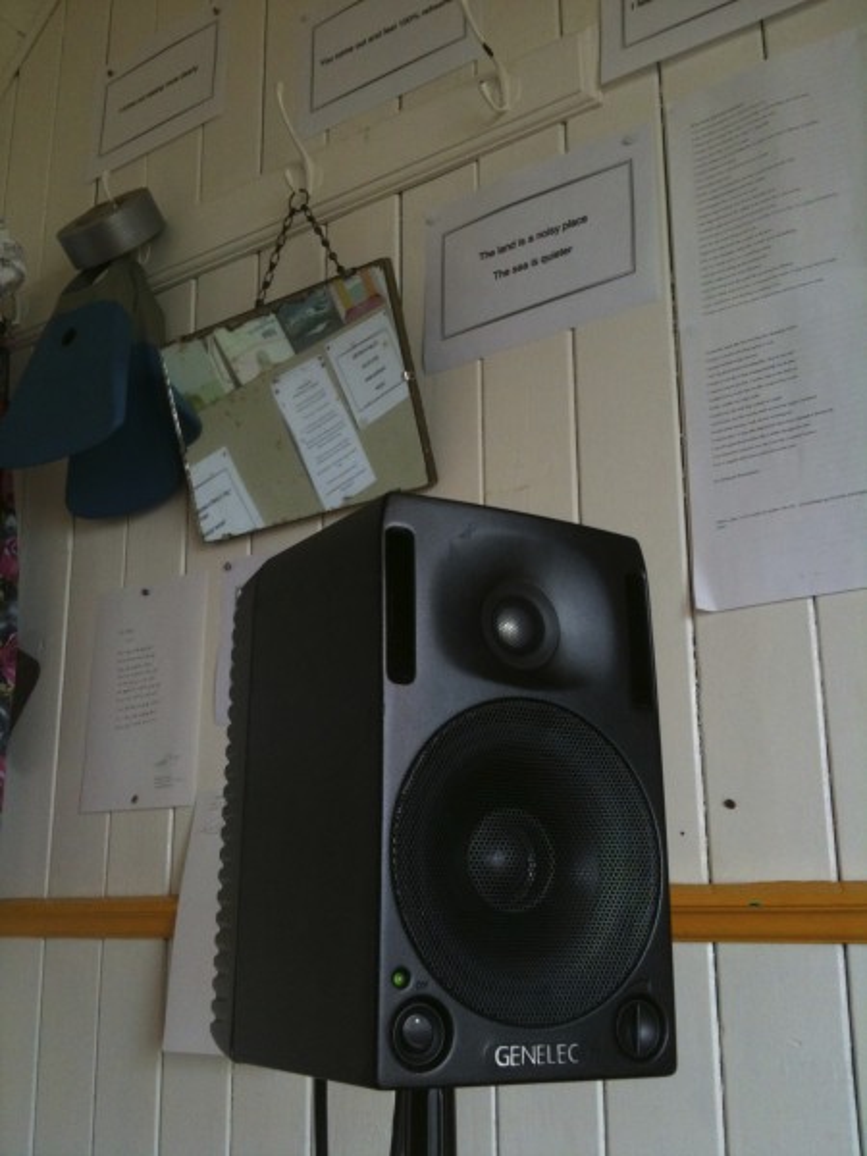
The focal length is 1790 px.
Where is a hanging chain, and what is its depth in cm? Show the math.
Pixel: (284, 234)
Opposite edges: (259, 307), (309, 193)
Apparent size = √((309 − 259)² + (307 − 193)²) = 124 px
Real size ≈ 10.5 cm
Depth = focal length × real size ÷ apparent size = 1790 × 10.5 ÷ 124 = 151.6 cm
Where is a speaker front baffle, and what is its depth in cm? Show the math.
Pixel: (446, 808)
Opposite edges: (434, 1114), (446, 501)
Apparent size = √((446 − 434)² + (1114 − 501)²) = 613 px
Real size ≈ 32.2 cm
Depth = focal length × real size ÷ apparent size = 1790 × 32.2 ÷ 613 = 94.0 cm
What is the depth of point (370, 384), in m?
1.403
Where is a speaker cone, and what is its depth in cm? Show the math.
Pixel: (526, 862)
Opposite edges: (499, 700), (550, 1024)
Apparent size = √((550 − 499)² + (1024 − 700)²) = 328 px
Real size ≈ 17.1 cm
Depth = focal length × real size ÷ apparent size = 1790 × 17.1 ÷ 328 = 93.3 cm
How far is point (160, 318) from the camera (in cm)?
158.1
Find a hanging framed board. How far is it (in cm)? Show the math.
Pixel: (301, 405)
Opposite edges: (193, 503), (401, 315)
Apparent size = √((401 − 193)² + (503 − 315)²) = 280 px
Real size ≈ 22.6 cm
Depth = focal length × real size ÷ apparent size = 1790 × 22.6 ÷ 280 = 144.5 cm
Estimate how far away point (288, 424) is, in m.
1.447
